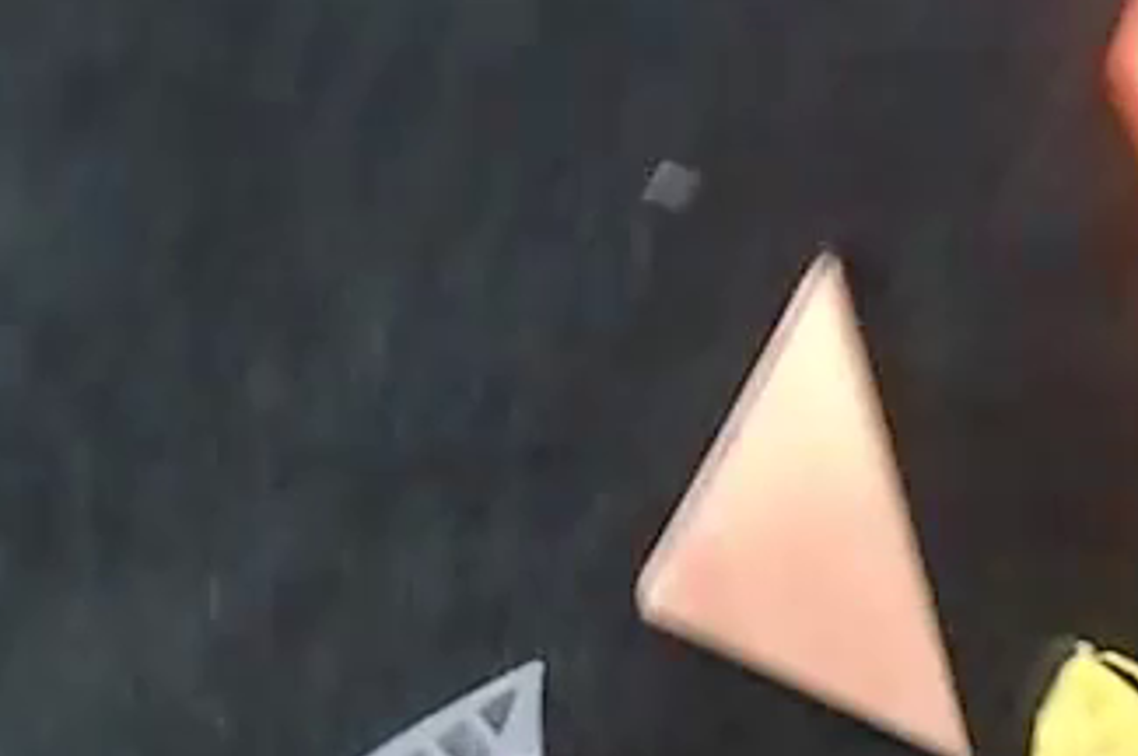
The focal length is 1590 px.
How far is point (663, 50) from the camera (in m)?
0.140
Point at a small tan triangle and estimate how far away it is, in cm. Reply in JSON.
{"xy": [800, 533], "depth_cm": 14.8}
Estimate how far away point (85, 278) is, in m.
0.141
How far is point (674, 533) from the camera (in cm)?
14.8
